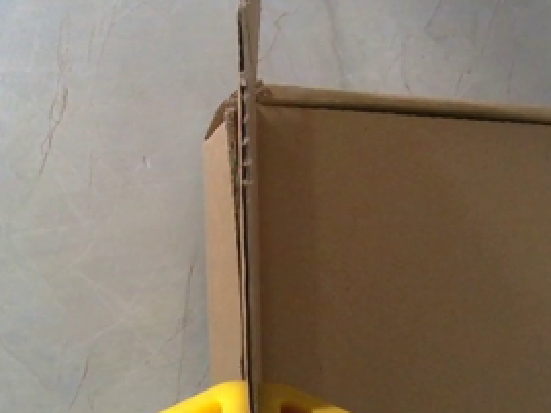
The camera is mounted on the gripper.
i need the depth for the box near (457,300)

5.5 inches

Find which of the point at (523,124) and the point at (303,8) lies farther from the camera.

the point at (303,8)

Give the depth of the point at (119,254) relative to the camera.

7.1 inches

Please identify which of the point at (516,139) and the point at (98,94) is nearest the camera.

the point at (516,139)

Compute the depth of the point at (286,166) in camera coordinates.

4.9 inches

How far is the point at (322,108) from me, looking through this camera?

5.1 inches

